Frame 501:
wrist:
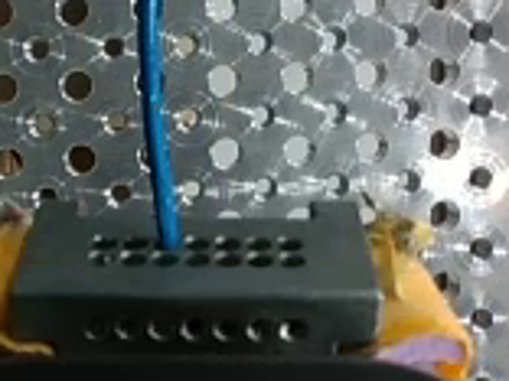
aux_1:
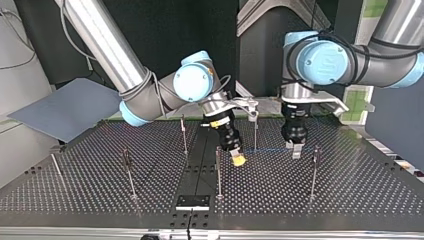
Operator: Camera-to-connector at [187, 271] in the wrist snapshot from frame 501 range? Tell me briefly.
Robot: Depth: 11.2 cm.
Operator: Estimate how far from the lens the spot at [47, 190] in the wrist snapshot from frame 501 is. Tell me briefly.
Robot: Around 27.9 cm.
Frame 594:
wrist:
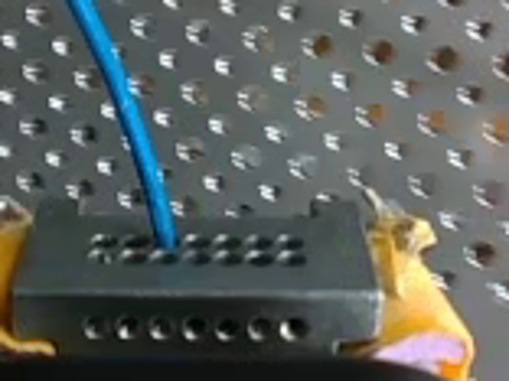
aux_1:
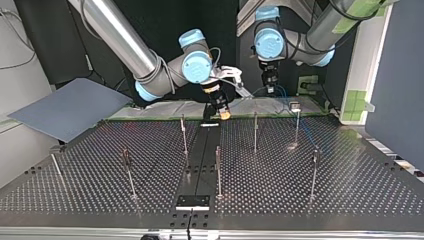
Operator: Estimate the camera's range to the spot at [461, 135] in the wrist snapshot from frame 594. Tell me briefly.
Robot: Roughly 33.4 cm.
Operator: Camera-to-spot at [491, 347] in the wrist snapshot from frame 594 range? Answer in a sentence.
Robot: The camera is 34.1 cm from the spot at [491, 347] in the wrist snapshot from frame 594.
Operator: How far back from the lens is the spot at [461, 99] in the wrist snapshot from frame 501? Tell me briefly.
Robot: Roughly 28.8 cm from the viewpoint.
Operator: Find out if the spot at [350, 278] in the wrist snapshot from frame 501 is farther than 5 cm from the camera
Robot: Yes.
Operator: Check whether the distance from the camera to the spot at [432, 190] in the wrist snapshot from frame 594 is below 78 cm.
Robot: Yes.
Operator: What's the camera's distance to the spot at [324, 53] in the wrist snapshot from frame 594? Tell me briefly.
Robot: Roughly 34.3 cm from the viewpoint.
